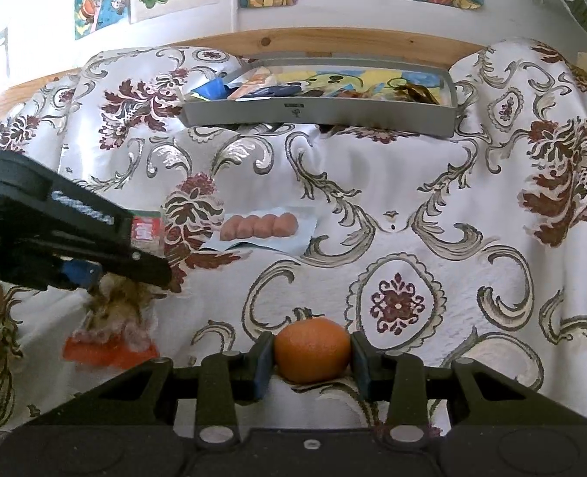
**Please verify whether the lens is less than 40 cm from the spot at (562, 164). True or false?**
True.

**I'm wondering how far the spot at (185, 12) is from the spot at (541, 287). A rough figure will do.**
I get 84 cm.

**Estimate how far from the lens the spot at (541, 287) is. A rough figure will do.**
It's about 16 cm away.

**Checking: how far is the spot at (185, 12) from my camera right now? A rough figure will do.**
The camera is 61 cm from the spot at (185, 12).

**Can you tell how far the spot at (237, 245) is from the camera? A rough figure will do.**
Roughly 25 cm from the viewpoint.

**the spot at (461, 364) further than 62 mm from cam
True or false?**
True.

